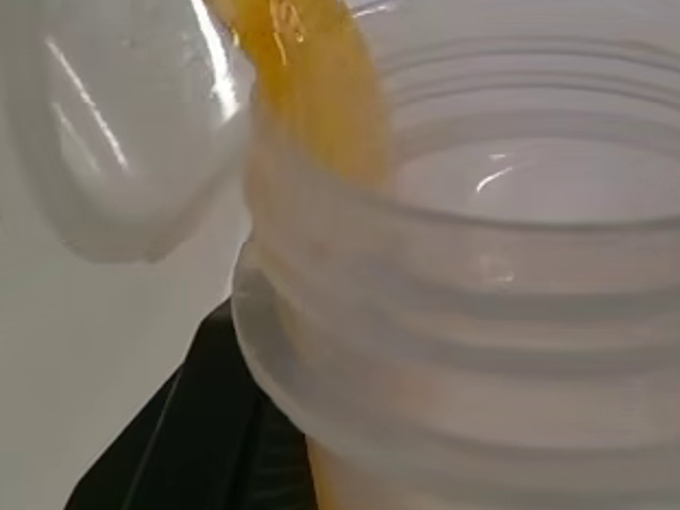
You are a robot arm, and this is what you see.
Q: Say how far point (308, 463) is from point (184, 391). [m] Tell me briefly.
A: Straight-line distance, point (308, 463) to point (184, 391): 0.012 m.
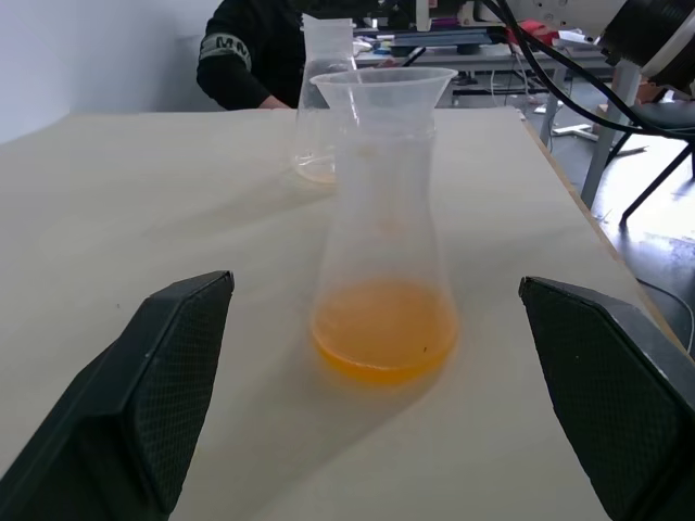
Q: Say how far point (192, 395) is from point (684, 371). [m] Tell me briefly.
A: Straight-line distance, point (192, 395) to point (684, 371): 0.077 m.
